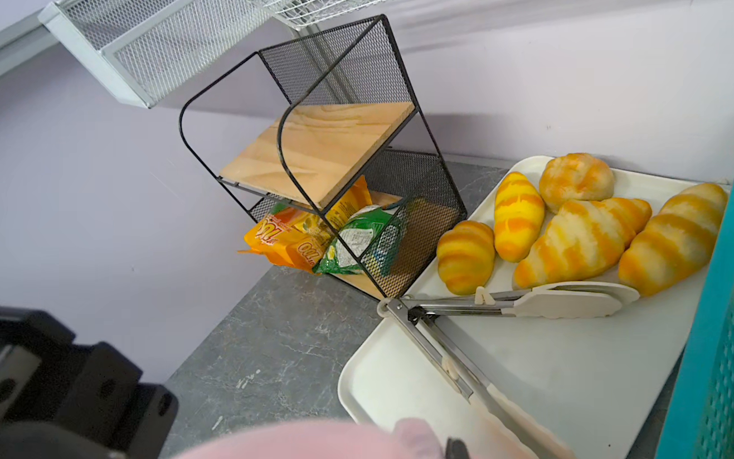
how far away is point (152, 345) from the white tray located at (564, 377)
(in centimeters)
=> My estimate is 61.0 cm.
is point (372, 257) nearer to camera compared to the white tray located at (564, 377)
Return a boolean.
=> false
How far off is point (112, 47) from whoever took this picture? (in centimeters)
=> 43.3 cm, roughly.
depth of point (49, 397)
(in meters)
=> Roughly 0.127 m from the viewpoint.
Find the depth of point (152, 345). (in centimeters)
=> Roughly 65.0 cm.
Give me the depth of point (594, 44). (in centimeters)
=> 36.0 cm, roughly.
